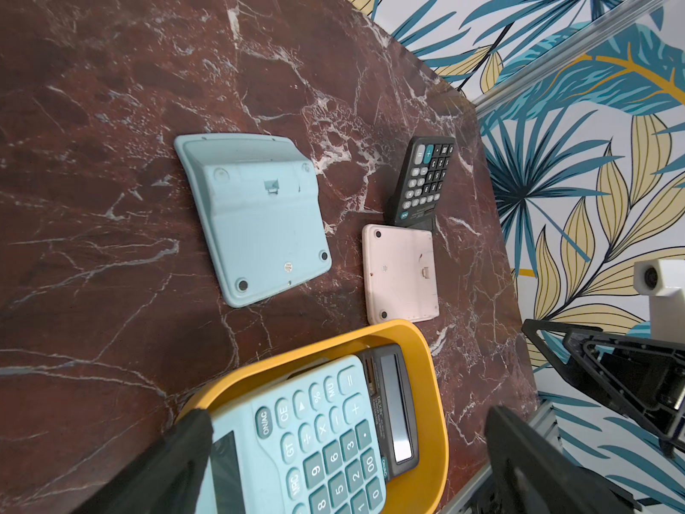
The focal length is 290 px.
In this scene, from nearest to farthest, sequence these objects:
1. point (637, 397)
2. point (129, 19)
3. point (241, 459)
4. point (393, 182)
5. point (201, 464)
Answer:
1. point (201, 464)
2. point (241, 459)
3. point (637, 397)
4. point (129, 19)
5. point (393, 182)

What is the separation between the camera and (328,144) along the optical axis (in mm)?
367

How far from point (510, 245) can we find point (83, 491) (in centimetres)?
84.1

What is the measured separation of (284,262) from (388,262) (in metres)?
0.144

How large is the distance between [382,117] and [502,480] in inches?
18.24

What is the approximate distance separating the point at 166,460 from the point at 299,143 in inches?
12.41

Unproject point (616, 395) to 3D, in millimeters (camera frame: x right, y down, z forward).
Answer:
(209, 99, 215)

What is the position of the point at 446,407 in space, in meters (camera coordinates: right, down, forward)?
(0.150, 0.204, 0.413)

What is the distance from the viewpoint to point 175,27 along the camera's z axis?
0.268 meters

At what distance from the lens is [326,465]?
21.2 cm

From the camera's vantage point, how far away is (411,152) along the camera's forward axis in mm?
353

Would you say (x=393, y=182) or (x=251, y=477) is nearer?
(x=251, y=477)

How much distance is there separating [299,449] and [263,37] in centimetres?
39.3

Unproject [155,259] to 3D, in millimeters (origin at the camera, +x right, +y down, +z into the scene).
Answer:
(-141, 2, 221)

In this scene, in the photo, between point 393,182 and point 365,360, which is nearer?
point 365,360

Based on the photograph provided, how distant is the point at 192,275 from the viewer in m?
0.234

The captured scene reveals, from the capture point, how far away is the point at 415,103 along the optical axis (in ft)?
1.786

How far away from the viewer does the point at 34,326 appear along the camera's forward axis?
0.570ft

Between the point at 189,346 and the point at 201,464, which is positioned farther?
the point at 189,346

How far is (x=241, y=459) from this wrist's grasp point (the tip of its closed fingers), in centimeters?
12.0

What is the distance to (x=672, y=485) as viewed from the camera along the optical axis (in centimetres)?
52.5

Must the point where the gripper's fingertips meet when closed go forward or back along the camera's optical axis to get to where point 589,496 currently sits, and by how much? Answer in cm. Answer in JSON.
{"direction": "back", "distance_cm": 3.7}

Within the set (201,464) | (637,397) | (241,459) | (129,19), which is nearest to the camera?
(201,464)

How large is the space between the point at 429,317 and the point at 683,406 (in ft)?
0.730

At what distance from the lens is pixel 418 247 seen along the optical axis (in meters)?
0.385

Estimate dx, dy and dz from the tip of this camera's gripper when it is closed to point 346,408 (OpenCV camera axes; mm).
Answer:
(1, 65, 138)

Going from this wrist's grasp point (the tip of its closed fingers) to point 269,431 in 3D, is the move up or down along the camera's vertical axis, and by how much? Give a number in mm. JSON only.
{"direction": "down", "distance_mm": 57}
